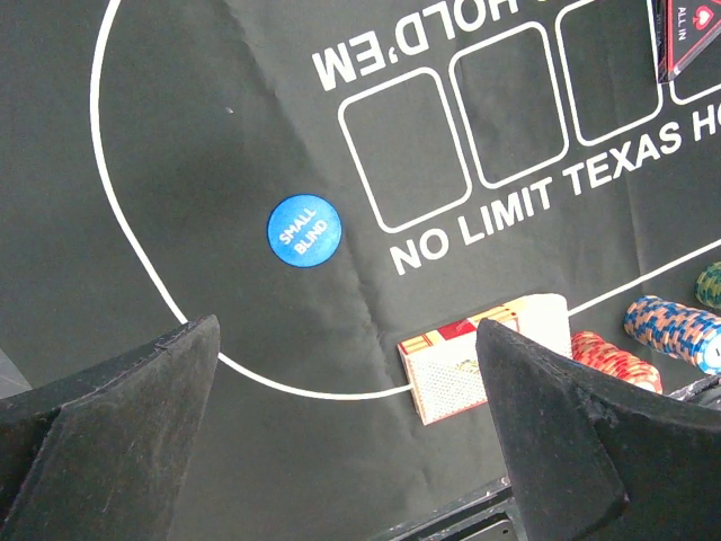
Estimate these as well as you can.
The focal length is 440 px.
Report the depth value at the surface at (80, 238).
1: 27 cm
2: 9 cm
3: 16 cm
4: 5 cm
1
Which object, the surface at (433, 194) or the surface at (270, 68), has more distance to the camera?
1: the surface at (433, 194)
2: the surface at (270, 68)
1
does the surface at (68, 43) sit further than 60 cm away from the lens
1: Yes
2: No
2
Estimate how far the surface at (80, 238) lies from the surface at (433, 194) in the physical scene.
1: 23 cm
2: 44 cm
1
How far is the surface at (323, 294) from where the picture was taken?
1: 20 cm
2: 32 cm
2
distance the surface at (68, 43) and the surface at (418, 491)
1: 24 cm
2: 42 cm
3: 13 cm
2
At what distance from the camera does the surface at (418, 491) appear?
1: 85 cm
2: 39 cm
2
